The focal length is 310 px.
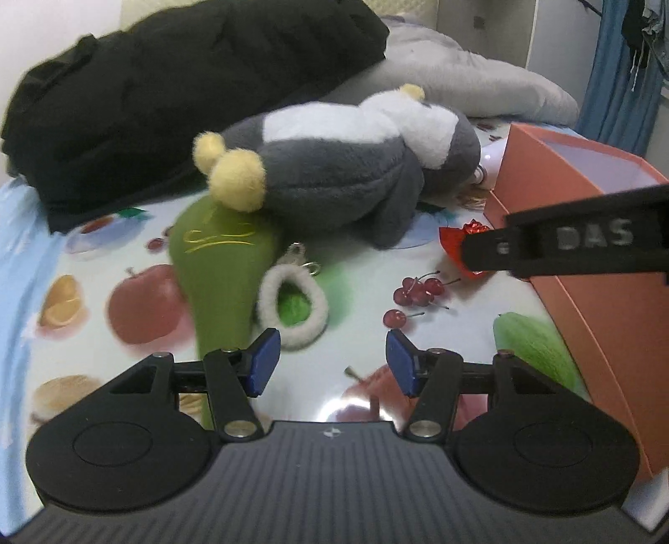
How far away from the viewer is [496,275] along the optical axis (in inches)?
10.63

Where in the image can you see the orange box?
(605, 321)

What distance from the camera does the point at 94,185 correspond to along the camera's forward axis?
0.298 metres

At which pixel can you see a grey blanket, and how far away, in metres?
(468, 80), 0.490 metres

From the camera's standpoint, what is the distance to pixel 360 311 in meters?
0.236

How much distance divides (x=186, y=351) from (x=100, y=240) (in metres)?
0.198

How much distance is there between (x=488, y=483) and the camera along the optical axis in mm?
40

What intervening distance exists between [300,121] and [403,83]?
294 millimetres

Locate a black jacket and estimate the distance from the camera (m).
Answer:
(188, 92), 0.315 m

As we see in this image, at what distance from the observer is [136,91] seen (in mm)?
294

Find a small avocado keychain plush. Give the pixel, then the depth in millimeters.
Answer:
[293, 310], 229 millimeters

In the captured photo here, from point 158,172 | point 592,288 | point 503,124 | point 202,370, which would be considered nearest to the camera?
point 202,370

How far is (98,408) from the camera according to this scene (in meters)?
0.054

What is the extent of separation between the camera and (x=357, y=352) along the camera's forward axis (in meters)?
0.210

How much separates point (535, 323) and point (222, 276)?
254 millimetres

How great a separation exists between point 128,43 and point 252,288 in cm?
43.6

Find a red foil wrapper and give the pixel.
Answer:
(455, 245)

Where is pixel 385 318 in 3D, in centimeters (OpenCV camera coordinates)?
(3.9, 4.2, 23.2)

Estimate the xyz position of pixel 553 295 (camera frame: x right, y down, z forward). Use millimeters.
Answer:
(193, 28, 226)

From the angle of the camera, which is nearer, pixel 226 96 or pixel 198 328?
pixel 198 328

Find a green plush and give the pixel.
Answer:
(222,268)

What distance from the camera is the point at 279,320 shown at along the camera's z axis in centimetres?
21.3

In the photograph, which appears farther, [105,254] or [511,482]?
[105,254]
